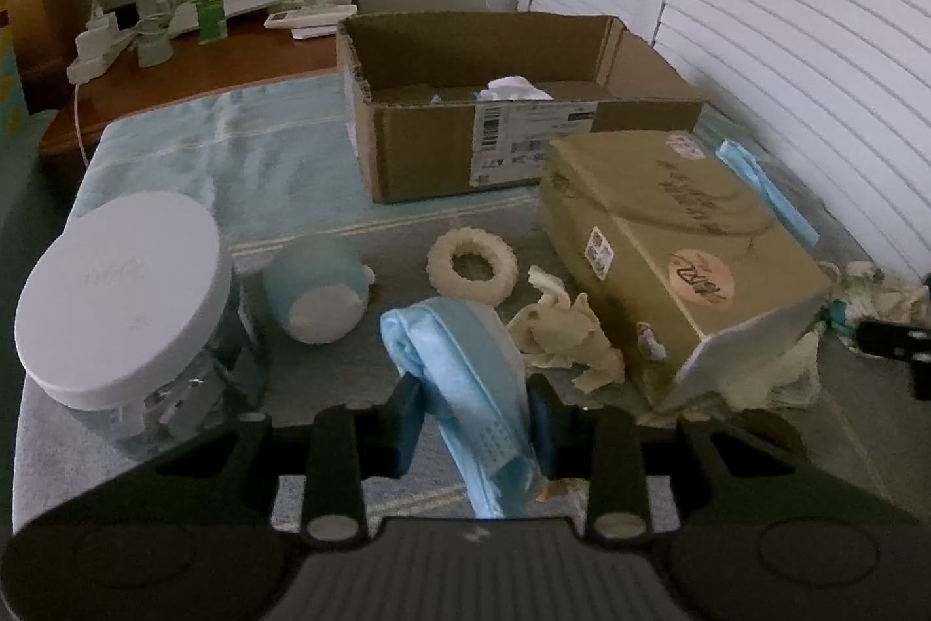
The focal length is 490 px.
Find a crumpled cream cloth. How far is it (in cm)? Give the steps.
Pixel: (564, 337)
Edge pixels: (520, 309), (624, 363)
Apparent size = √((624 − 520)² + (363 − 309)²) = 117 px
True size ≈ 5.1 cm
Distance = focal length × true size ÷ apparent size = 490 × 5.1 ÷ 117 = 21.4 cm
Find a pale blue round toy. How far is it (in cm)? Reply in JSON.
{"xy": [319, 297], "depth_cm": 19.0}
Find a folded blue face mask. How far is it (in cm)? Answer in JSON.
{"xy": [463, 353], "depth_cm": 12.9}
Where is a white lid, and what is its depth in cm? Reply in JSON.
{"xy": [122, 301], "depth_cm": 13.7}
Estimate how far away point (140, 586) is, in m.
0.039
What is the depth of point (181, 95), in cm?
48.9
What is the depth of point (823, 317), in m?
0.247
